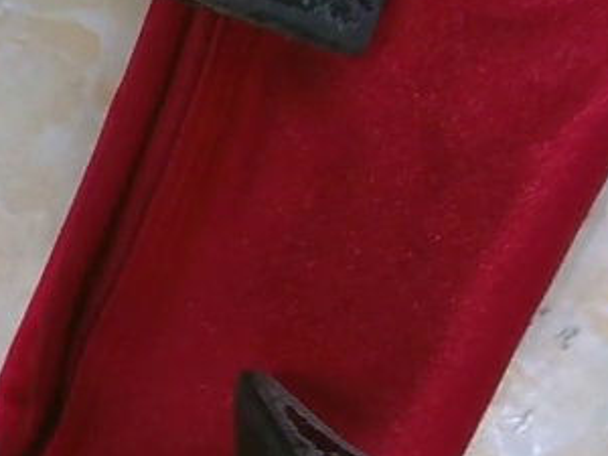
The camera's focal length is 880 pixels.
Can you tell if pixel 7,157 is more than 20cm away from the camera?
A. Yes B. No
B. No

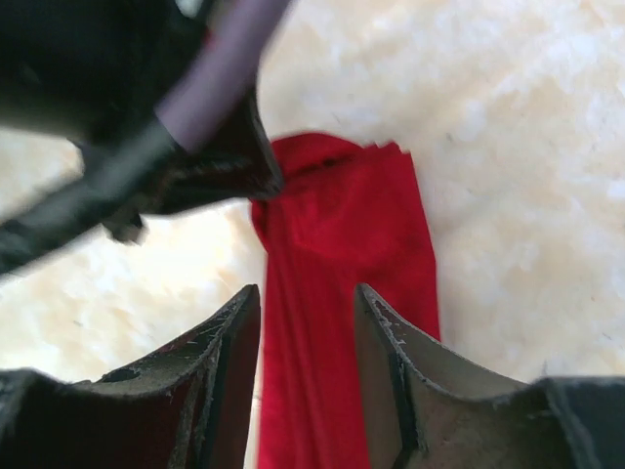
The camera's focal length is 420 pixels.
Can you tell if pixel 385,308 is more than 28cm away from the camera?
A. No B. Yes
A. No

